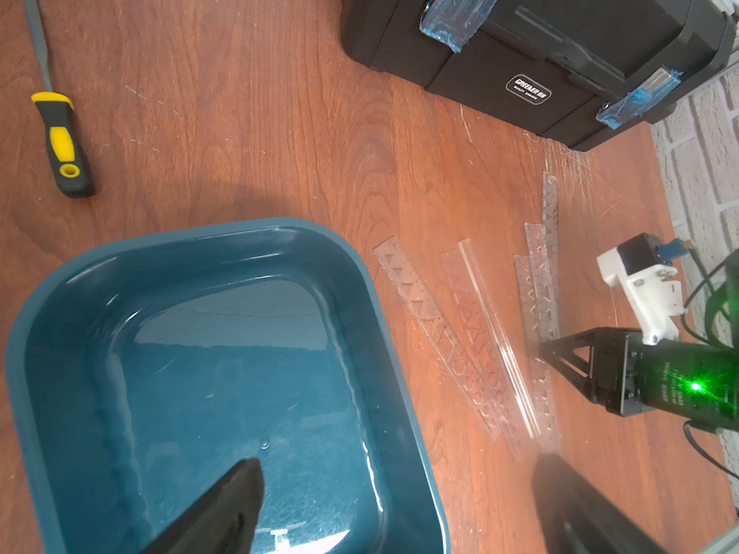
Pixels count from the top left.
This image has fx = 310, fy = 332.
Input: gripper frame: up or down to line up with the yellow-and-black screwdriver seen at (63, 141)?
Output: up
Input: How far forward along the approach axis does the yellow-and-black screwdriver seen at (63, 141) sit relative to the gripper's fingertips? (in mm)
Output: 141 mm
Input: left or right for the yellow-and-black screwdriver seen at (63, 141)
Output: left
